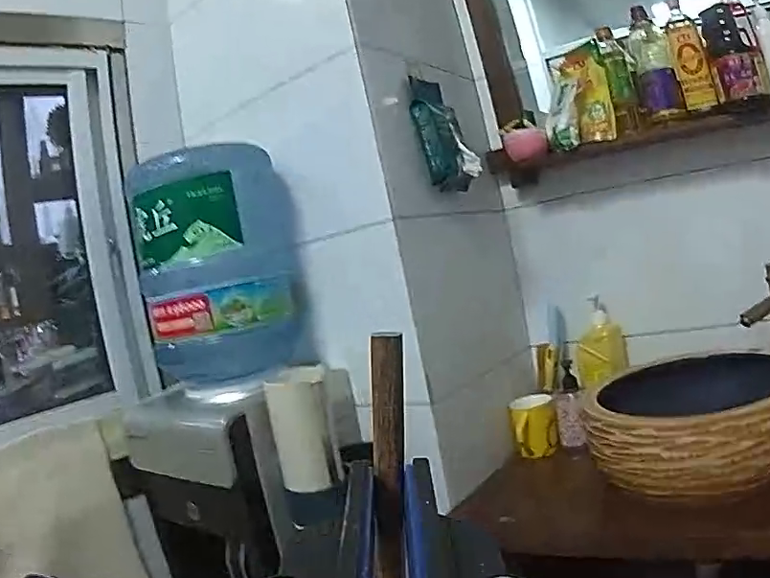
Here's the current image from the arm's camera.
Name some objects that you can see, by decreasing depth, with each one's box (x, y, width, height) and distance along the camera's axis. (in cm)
1. yellow pump bottle: [576, 295, 52, 94], 106.3 cm
2. yellow mug: [509, 394, 49, 65], 105.9 cm
3. pink cup: [502, 127, 46, 35], 105.3 cm
4. blue water jug: [125, 143, 178, 244], 85.6 cm
5. white paper towel roll: [263, 367, 70, 127], 80.1 cm

